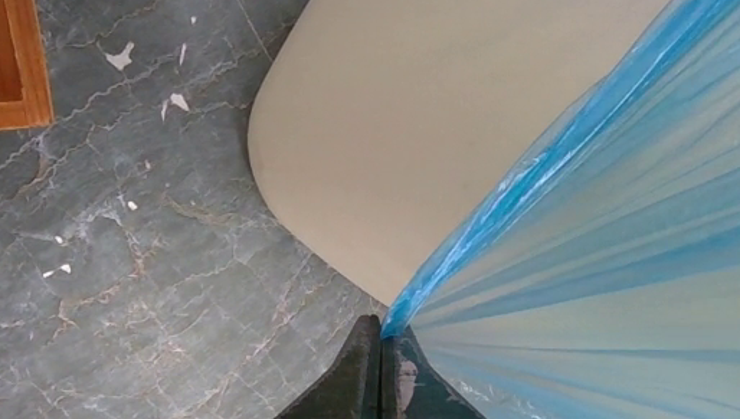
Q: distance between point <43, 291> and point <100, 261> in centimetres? about 2.1 centimetres
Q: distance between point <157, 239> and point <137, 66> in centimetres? about 6.3 centimetres
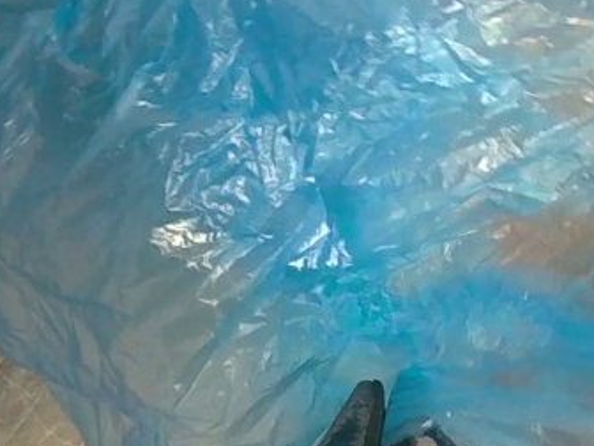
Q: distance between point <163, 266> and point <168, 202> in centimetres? about 1.5 centimetres
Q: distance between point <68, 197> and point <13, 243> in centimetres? about 1.7 centimetres
